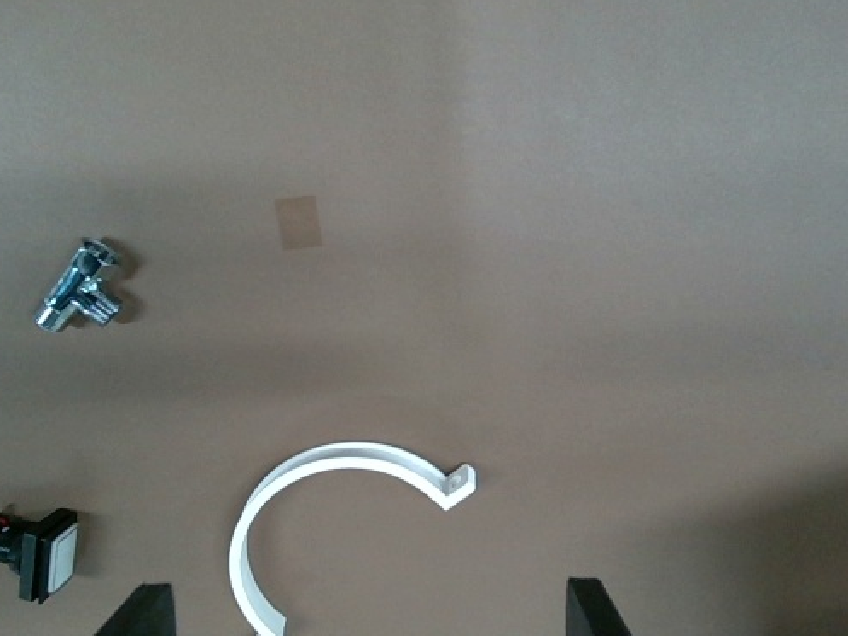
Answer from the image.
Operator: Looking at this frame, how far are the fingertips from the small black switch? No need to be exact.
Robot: I'd put it at 337mm.
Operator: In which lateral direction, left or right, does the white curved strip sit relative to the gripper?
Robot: I'm going with left.
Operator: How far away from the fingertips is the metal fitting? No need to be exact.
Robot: The fingertips are 296mm from the metal fitting.
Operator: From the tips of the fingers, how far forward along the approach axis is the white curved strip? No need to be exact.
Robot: About 250mm, forward only.
